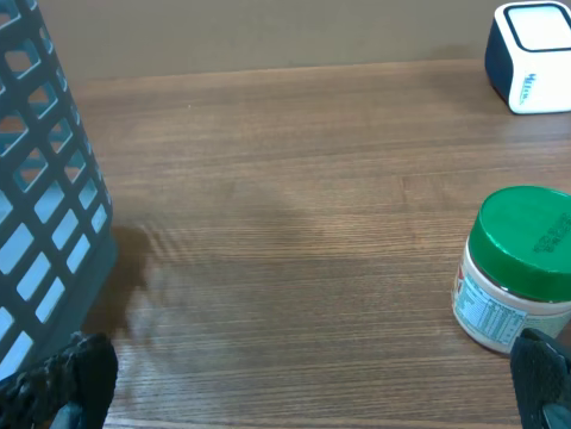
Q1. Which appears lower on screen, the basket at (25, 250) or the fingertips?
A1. The fingertips

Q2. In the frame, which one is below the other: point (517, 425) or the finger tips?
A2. Point (517, 425)

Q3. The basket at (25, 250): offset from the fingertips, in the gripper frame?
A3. Left: 15.6 cm, down: 3.5 cm, forward: 10.5 cm

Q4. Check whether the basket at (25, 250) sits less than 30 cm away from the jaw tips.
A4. Yes

